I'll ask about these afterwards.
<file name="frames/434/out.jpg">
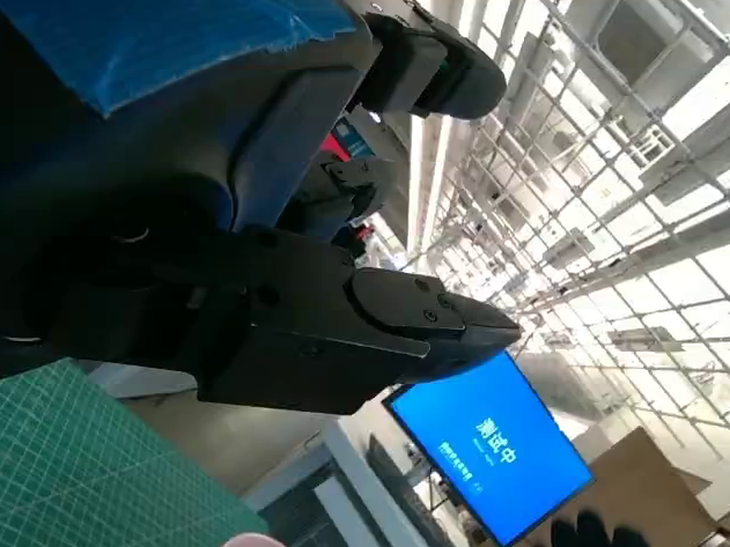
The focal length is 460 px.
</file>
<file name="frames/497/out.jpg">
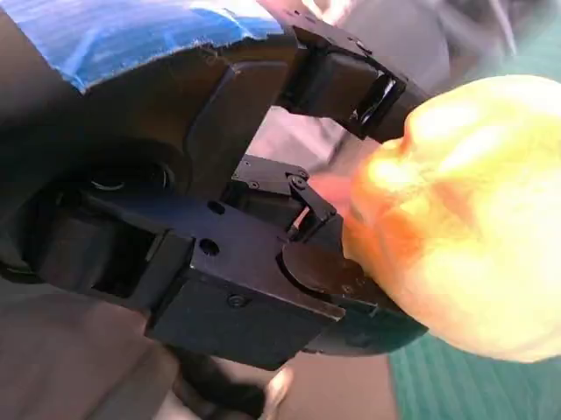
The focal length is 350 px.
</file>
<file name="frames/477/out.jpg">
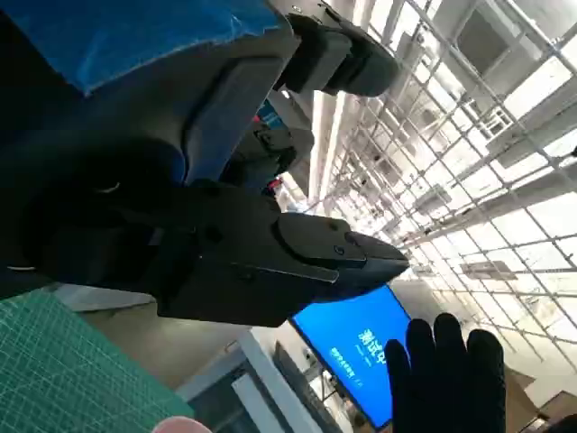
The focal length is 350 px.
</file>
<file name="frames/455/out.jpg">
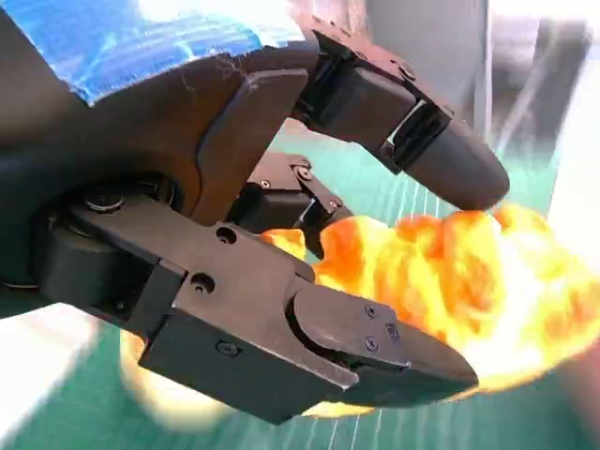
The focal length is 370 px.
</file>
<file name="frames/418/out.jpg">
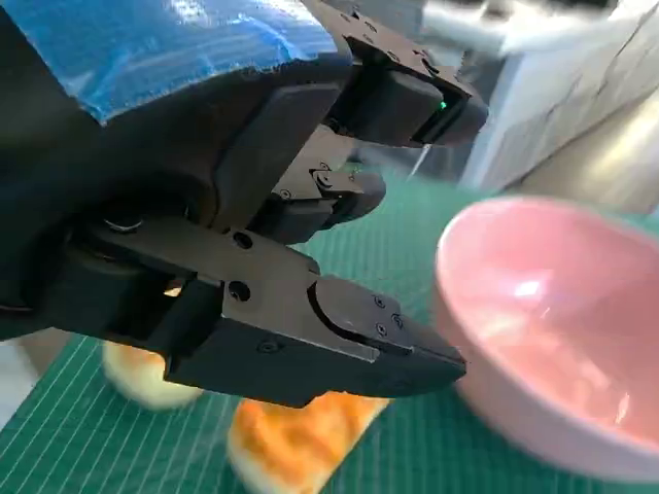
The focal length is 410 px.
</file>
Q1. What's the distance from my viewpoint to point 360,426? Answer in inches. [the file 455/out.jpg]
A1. 6.8

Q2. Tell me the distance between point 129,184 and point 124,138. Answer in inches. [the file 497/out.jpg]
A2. 0.3

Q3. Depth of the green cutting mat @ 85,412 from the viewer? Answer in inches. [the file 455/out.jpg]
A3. 7.5

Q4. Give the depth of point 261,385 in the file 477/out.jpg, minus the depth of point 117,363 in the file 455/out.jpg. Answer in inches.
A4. 31.7

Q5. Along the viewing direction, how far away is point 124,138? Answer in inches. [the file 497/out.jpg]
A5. 2.4

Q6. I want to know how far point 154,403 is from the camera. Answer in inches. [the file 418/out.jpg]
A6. 9.5

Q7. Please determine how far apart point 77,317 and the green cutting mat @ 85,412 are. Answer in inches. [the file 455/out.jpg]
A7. 2.9

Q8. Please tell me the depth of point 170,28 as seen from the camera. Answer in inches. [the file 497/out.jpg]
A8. 2.2

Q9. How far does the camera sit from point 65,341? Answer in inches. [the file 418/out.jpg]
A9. 10.7

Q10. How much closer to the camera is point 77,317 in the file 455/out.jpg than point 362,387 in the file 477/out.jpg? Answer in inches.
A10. 36.8

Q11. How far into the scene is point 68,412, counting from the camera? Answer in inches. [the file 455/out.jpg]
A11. 7.5

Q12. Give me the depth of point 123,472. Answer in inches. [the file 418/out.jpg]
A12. 8.6

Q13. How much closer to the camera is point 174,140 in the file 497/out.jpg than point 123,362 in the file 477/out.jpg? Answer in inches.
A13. 15.0

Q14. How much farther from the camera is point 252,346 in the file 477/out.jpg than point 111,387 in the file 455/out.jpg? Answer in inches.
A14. 33.2

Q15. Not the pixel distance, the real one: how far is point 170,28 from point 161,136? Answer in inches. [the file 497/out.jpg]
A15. 0.7

